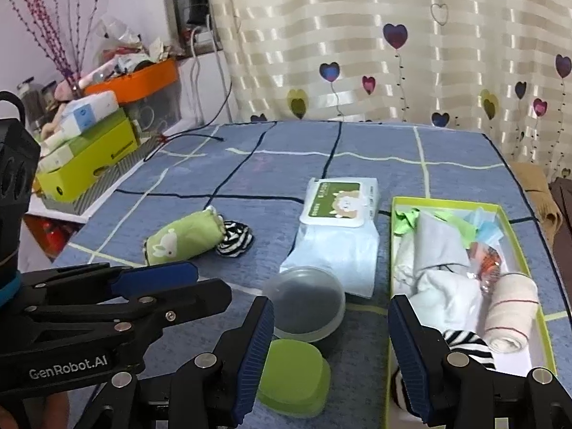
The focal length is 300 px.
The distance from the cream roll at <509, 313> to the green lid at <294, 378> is 187 mm.
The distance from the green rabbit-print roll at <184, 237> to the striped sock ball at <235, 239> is 69 mm.
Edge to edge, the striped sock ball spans 35 mm.
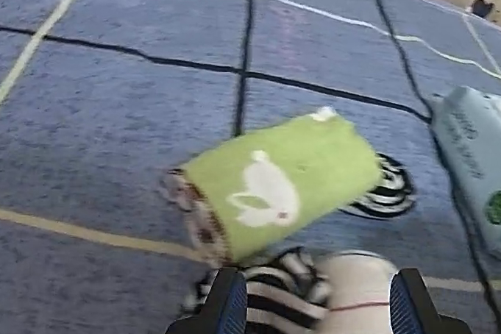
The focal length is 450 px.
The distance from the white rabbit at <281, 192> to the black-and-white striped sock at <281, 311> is 75 mm.
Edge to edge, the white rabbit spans 31 mm.
